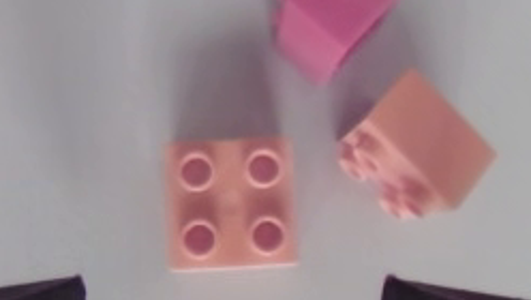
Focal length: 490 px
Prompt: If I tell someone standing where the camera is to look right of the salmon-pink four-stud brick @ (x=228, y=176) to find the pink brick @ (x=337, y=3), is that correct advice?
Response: yes

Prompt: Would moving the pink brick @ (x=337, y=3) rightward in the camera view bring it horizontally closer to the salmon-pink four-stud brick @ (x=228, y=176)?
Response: no

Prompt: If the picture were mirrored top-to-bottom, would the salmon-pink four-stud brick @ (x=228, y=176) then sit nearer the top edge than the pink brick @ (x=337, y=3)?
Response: yes

